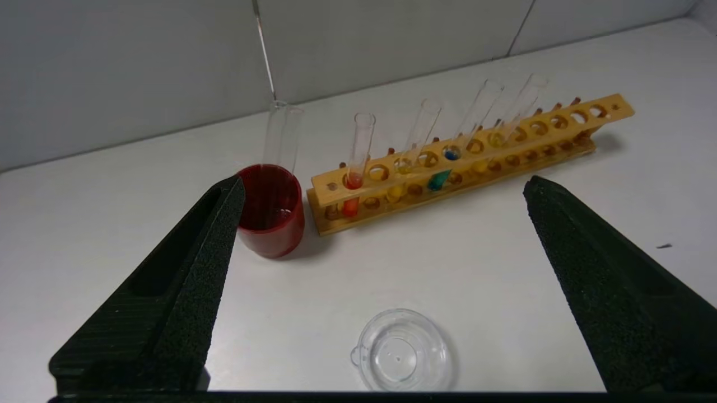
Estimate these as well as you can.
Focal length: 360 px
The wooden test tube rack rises 3.6 in from the table.
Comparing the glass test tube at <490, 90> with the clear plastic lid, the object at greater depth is the glass test tube.
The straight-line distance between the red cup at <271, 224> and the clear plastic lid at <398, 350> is 8.0 in.
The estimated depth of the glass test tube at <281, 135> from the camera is 20.6 in.
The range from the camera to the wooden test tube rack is 17.3 in.
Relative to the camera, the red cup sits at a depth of 17.3 in.
